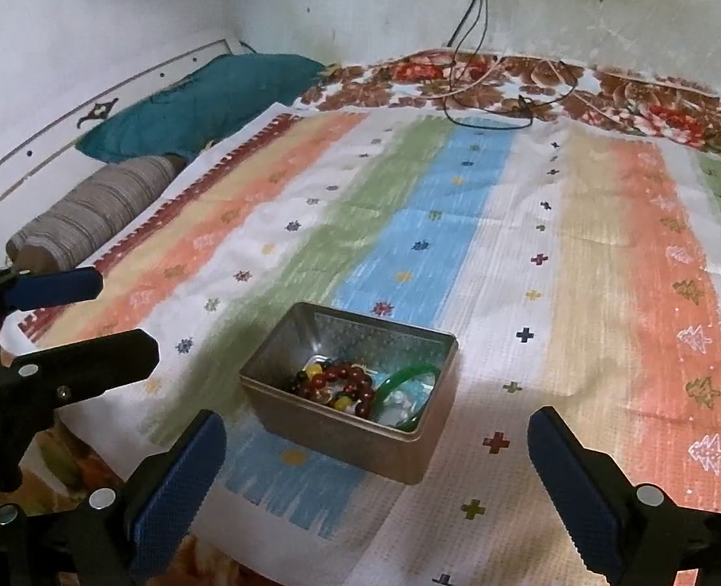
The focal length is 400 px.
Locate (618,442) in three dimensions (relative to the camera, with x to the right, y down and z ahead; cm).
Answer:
(19.9, 11.5, 24.6)

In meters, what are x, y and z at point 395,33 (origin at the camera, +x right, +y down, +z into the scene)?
(0.093, -0.774, 1.005)

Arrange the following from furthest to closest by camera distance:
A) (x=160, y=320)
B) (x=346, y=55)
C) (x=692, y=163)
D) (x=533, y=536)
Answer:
(x=346, y=55)
(x=692, y=163)
(x=160, y=320)
(x=533, y=536)

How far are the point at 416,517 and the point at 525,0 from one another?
3.720 feet

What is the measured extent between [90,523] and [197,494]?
34 mm

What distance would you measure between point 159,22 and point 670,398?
1509 millimetres

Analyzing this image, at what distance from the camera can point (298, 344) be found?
1.147 feet

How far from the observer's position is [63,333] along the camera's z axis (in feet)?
1.492

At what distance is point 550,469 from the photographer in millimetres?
91

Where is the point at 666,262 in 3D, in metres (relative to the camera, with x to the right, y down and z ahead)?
(0.365, -0.041, 0.375)

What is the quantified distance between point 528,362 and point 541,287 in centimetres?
10.2

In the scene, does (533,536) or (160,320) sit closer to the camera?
(533,536)

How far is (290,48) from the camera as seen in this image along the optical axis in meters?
1.178

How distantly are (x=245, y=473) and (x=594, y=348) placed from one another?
0.319m

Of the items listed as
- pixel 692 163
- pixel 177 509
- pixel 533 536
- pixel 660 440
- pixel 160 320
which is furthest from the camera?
pixel 692 163

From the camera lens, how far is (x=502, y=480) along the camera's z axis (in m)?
0.245

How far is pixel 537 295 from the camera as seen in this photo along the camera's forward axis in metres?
0.376

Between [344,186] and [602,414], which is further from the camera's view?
[344,186]

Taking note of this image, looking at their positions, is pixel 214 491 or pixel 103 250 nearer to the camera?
pixel 214 491

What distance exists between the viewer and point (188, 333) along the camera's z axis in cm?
41.7

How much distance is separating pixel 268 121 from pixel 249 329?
738 mm

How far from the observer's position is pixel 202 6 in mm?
1058

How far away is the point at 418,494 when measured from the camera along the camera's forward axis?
0.250 meters
